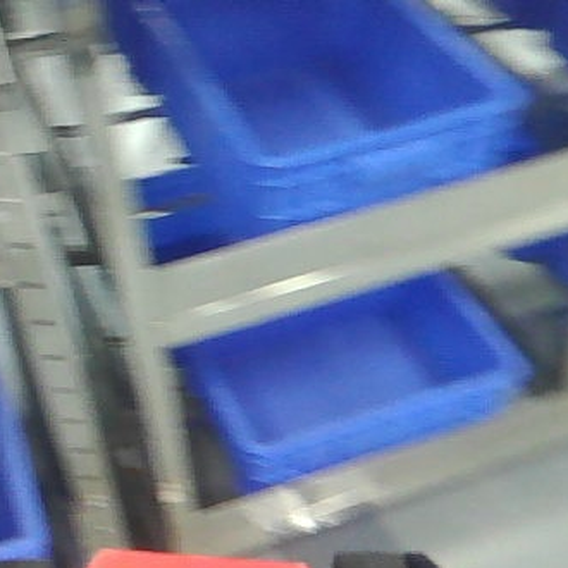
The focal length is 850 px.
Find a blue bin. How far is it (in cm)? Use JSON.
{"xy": [307, 391], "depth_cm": 128.7}
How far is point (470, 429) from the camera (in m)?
1.26
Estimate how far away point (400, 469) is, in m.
1.26
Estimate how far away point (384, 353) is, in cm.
135.0
